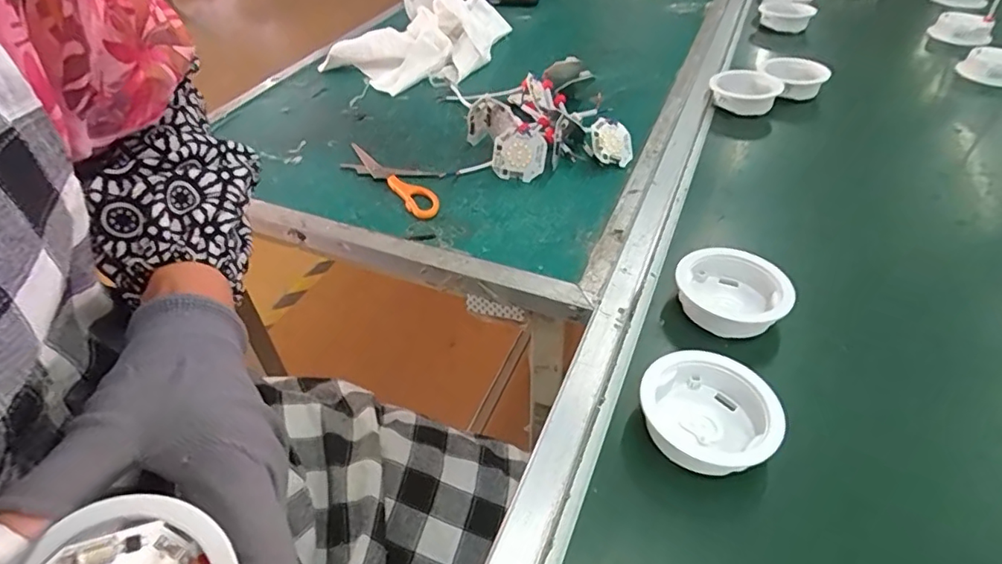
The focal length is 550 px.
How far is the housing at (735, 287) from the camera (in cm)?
37.4
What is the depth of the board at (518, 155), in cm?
51.5
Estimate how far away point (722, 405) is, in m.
0.294
